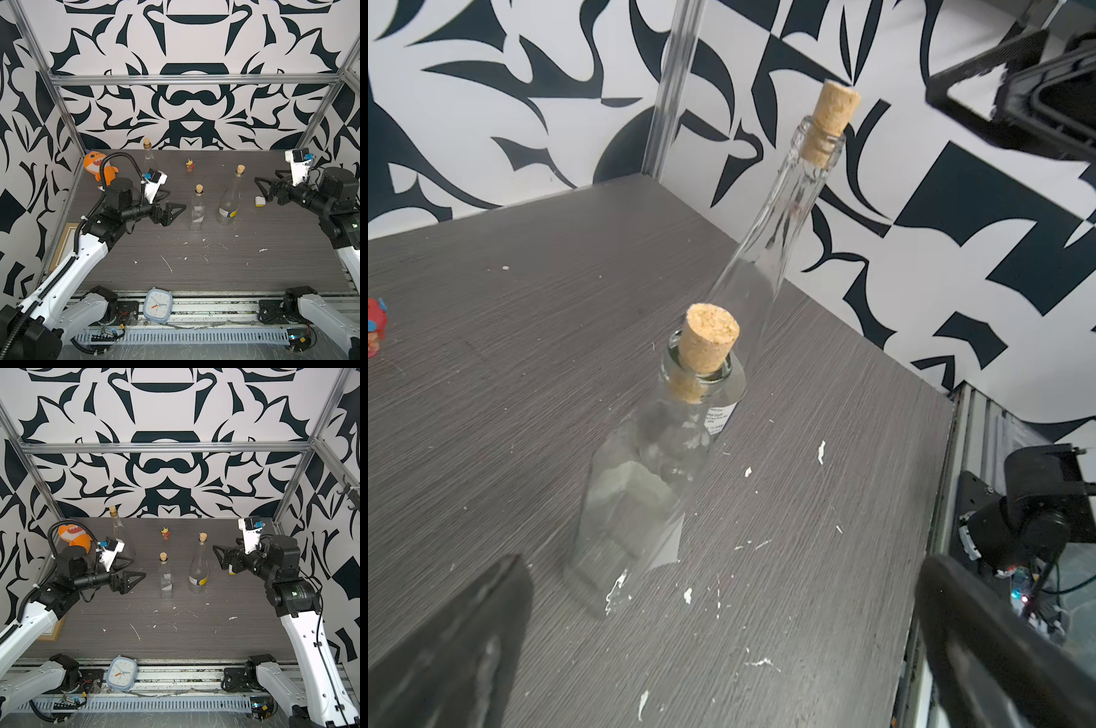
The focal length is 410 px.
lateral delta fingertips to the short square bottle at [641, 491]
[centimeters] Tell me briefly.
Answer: Close to 3.7 cm to the left.
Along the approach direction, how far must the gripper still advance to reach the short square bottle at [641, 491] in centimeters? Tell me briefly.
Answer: About 8.8 cm, forward only.
